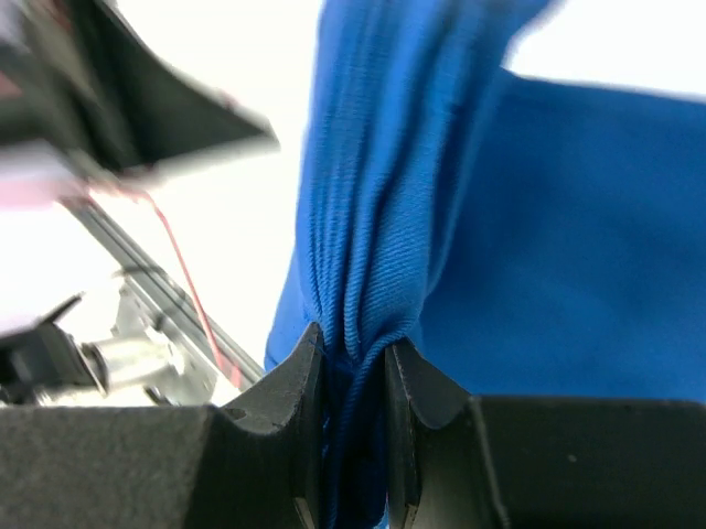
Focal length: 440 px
Q1. Quick one: point [191, 298] nearer the lens than point [89, 251]? Yes or no?
A1. yes

Q2. How far is point [190, 166] from me, looking through this camera?
A2. about 24.9 cm

Q3. depth from camera for point [399, 317]
A3. about 12.2 cm

Q4. Point [335, 490] vs point [236, 94]: is the first one nearer the camera? Yes or no?
A4. yes

Q5. the depth at point [185, 261]?
A5. about 47.7 cm

Q6. I need the actual distance from point [335, 490] to point [191, 298], not the on-screen one.
A6. about 41.1 cm

Q7. Between point [236, 94] and point [190, 166], how far is it?
A7. about 19.1 cm

